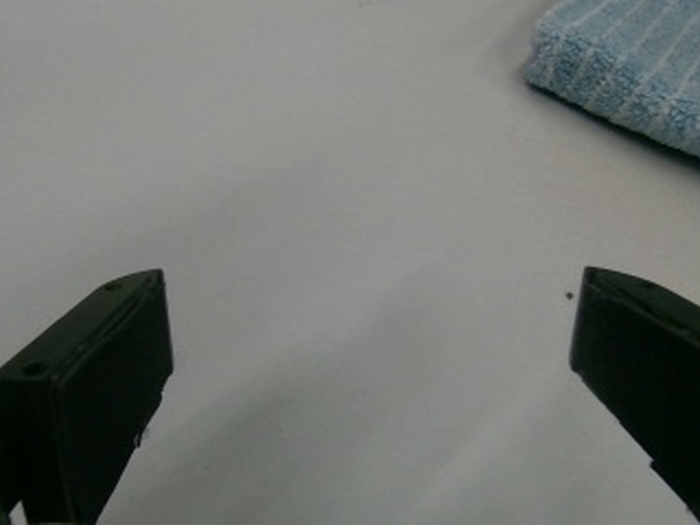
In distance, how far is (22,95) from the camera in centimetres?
19.8

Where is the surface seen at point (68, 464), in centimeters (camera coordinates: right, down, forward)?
(-3.7, 2.7, 6.0)

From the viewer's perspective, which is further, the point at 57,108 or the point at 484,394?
the point at 57,108

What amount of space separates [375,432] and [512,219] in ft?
0.339

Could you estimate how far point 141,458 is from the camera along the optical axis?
123 mm

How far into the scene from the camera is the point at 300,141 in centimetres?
20.4

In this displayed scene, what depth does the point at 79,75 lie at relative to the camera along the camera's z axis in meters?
0.211

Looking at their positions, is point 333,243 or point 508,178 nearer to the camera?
point 333,243

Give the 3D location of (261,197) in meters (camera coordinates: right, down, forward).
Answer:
(-0.034, -0.025, 0.182)

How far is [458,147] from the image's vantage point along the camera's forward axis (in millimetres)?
214

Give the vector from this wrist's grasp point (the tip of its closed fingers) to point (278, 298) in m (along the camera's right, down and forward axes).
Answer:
(-0.027, 0.004, 0.043)

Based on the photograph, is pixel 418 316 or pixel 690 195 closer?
pixel 418 316

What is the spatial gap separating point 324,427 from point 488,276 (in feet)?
0.265

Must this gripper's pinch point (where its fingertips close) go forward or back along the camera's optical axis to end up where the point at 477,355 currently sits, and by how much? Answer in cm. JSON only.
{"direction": "forward", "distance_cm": 4.1}

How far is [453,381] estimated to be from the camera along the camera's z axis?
14.8cm

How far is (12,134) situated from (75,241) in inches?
2.62

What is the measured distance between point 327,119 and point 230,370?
0.408 feet

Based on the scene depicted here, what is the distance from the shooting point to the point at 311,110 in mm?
216

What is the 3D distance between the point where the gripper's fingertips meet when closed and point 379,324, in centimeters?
4.5

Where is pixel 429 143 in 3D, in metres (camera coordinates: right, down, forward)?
(0.035, -0.053, 0.213)

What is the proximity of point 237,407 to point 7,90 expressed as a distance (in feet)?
0.587

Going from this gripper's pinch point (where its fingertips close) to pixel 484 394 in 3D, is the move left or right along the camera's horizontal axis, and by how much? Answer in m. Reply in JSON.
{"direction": "right", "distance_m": 0.038}

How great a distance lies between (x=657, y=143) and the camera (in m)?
0.234

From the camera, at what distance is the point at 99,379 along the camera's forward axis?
0.068 meters

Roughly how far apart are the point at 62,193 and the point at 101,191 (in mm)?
14

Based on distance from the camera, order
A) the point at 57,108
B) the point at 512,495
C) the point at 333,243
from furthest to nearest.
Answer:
1. the point at 57,108
2. the point at 333,243
3. the point at 512,495

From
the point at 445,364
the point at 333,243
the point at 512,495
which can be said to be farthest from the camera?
the point at 333,243
